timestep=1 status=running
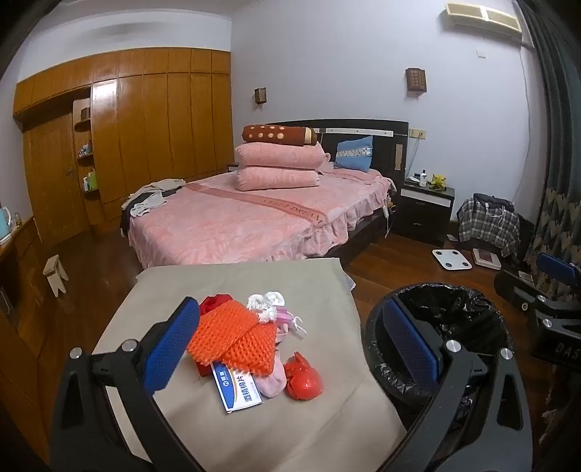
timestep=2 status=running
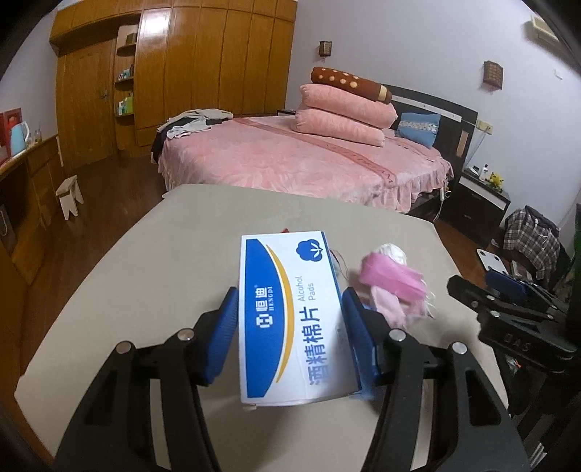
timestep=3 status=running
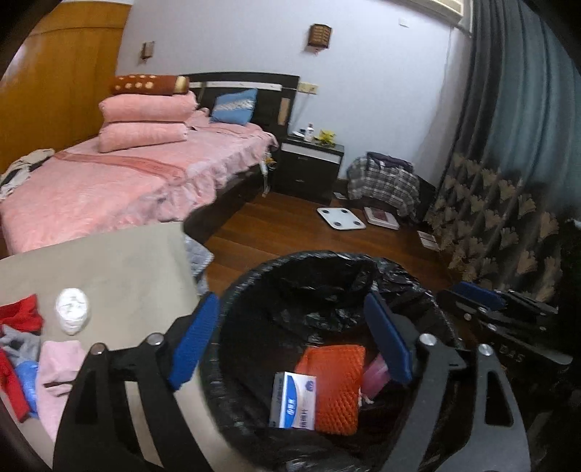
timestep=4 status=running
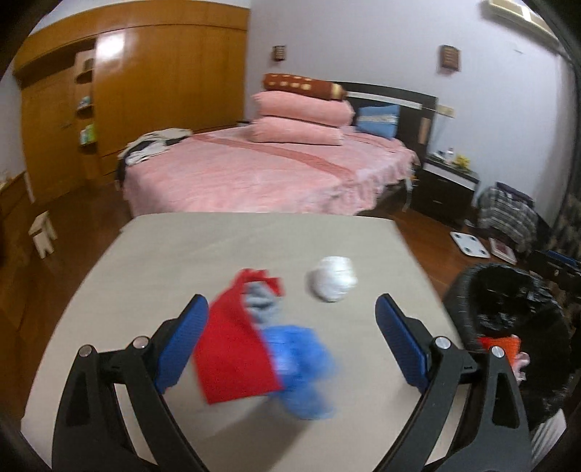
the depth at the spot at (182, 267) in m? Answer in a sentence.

The z-distance from the camera to the spot at (182, 267) is 0.3 m.

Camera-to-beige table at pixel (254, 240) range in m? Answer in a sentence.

The camera's distance to the beige table at pixel (254, 240) comes out to 0.4 m.

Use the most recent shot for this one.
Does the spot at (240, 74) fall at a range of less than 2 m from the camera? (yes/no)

no

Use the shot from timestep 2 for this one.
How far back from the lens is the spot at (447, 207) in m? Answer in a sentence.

The distance from the camera to the spot at (447, 207) is 1.5 m.

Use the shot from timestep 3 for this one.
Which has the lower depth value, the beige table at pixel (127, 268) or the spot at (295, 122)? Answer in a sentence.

The nearer to the camera, of the beige table at pixel (127, 268) and the spot at (295, 122), is the beige table at pixel (127, 268).

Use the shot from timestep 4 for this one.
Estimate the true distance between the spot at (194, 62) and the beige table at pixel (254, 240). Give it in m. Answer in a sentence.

The distance from the spot at (194, 62) to the beige table at pixel (254, 240) is 3.3 m.

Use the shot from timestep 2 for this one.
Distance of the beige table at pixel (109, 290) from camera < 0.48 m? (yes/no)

yes

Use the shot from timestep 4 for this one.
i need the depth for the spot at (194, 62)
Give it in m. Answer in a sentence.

From the lens, the spot at (194, 62) is about 2.2 m away.

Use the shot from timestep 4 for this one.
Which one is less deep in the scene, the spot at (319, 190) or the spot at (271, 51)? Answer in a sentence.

Between the spot at (319, 190) and the spot at (271, 51), the one that comes first in depth is the spot at (319, 190).

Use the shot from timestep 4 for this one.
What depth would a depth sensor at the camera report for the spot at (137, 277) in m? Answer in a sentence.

The estimated depth of the spot at (137, 277) from the camera is 0.3 m.

